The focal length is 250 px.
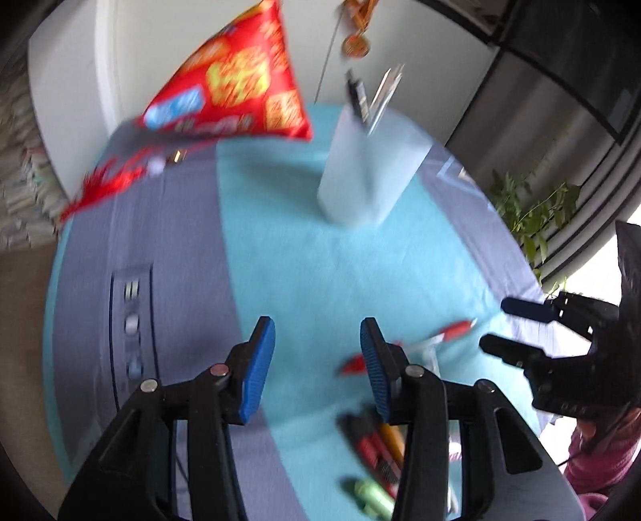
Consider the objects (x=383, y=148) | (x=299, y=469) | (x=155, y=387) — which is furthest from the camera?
(x=383, y=148)

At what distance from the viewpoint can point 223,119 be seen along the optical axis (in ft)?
0.698

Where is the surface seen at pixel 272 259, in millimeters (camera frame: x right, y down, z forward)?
(-38, -2, 189)

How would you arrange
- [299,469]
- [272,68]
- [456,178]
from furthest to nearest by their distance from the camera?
[456,178] → [272,68] → [299,469]

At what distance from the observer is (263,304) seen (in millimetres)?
167

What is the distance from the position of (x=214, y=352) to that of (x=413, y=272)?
0.178 metres

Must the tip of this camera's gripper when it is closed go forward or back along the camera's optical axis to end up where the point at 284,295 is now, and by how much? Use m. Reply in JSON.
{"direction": "forward", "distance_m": 0.044}

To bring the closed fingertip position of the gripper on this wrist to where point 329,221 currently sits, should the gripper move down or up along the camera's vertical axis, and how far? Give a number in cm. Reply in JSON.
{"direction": "up", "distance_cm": 7.1}

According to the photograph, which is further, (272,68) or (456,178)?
(456,178)

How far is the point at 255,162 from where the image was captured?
0.245 meters

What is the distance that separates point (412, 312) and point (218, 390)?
166mm

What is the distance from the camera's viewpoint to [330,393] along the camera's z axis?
0.470 feet

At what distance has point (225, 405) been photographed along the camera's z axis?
6.1 cm

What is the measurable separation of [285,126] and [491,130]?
798mm

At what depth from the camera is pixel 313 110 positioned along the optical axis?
0.355 meters

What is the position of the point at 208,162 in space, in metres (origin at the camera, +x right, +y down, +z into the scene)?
(-0.123, -0.107, 0.230)

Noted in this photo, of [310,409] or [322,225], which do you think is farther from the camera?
[322,225]

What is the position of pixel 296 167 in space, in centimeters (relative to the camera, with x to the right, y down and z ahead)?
(-2.8, -10.3, 25.5)

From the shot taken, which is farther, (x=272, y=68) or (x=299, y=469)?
(x=272, y=68)

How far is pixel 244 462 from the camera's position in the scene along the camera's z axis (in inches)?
4.13

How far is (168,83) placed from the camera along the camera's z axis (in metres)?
0.157

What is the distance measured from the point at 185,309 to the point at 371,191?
0.542 ft

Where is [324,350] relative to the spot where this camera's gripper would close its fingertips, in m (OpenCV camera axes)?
(0.002, 0.025, 0.029)

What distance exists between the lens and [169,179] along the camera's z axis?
205mm

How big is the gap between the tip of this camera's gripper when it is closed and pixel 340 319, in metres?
0.047

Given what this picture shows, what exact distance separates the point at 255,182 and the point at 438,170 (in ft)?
0.923

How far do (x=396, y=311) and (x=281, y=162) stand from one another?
0.634ft
